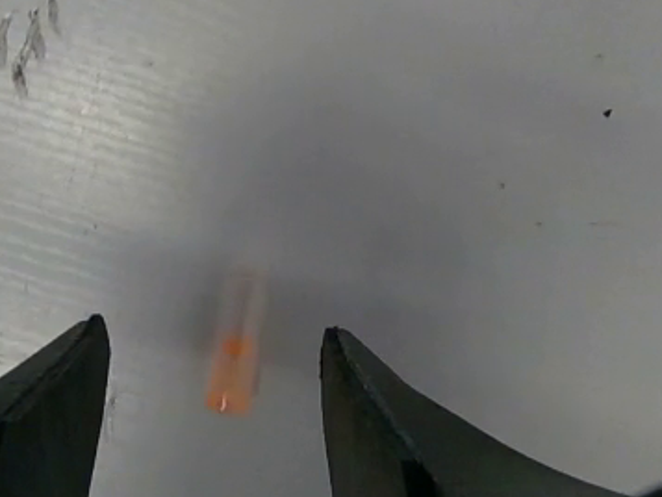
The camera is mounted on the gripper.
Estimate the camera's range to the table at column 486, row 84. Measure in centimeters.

20.7 centimeters.

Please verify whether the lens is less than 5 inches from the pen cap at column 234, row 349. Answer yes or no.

No.

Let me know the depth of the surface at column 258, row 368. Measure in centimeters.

I'd say 20.8 centimeters.

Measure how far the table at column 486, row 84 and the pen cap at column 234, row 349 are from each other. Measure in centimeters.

Looks like 10.2 centimeters.

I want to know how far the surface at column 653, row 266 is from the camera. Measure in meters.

Around 0.223 meters.

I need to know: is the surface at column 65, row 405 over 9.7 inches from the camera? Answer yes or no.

No.

